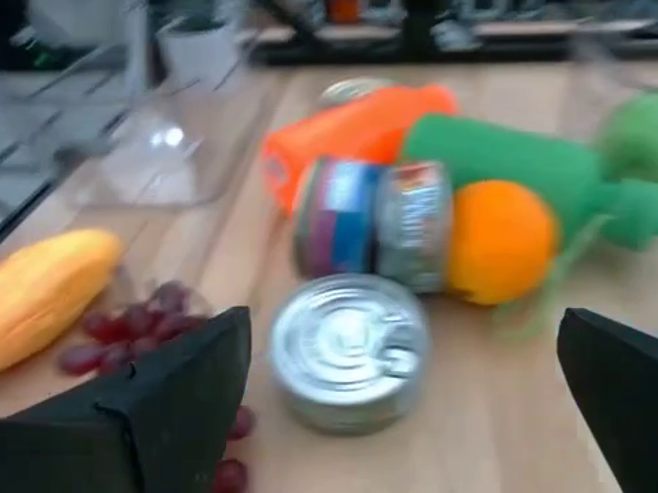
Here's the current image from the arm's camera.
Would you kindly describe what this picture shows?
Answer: A dark two-fingered gripper is over a wooden surface holding metal cans, red grapes, a round orange fruit, a yellow fruit-like object, and orange and green bottle-like objects.
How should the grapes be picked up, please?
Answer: Gently, with a light grip.
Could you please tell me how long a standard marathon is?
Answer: About 42.2 kilometres.
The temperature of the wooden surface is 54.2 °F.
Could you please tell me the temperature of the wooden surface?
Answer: The wooden surface is at 54.2 °F.
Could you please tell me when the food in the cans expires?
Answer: I'm afraid I can't tell the expiry date from this photo.
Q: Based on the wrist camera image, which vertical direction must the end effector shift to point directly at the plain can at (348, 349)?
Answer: down
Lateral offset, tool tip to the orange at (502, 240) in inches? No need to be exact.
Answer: right by 3 in
